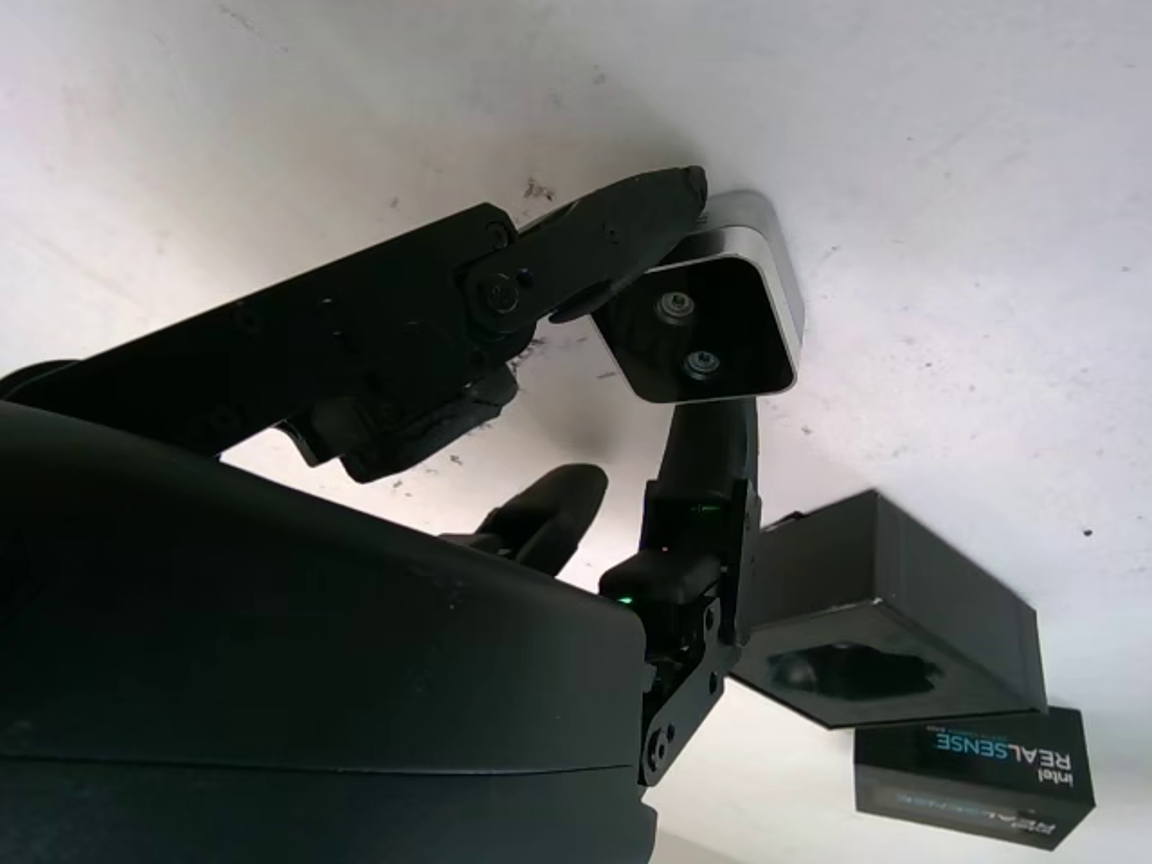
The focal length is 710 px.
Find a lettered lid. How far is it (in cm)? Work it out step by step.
Location: (980, 776)
Edge pixels: (855, 800), (1089, 775)
Span in the image = √((1089 − 855)² + (800 − 775)²) = 235 px
Real span ≈ 10.6 cm
Distance = focal length × real span / span in the image = 710 × 10.6 / 235 = 32.0 cm
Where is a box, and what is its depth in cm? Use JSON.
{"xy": [891, 612], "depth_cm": 19.6}
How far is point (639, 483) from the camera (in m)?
0.25
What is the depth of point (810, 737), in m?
0.42
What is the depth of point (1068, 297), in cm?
14.8
